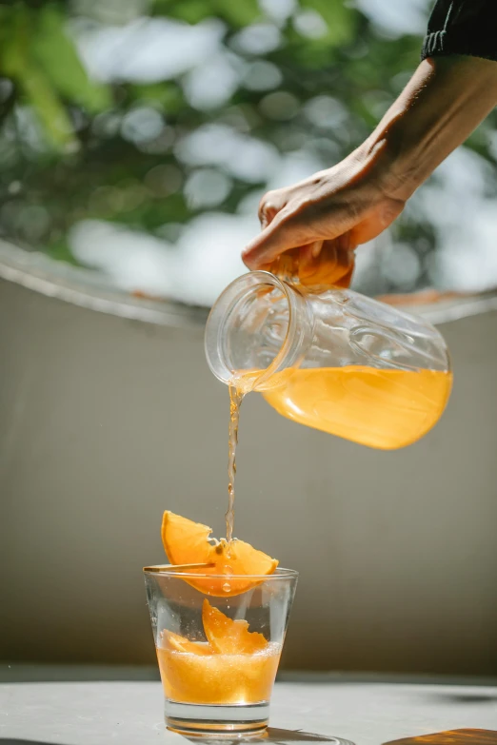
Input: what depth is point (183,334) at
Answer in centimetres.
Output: 97.7 cm.
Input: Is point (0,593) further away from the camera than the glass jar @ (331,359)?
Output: Yes.
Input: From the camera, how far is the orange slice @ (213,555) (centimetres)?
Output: 67.4 cm.
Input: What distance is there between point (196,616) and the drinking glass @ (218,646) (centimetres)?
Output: 2.0 cm.
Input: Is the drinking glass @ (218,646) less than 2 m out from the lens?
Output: Yes.
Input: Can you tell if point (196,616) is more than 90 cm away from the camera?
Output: No.
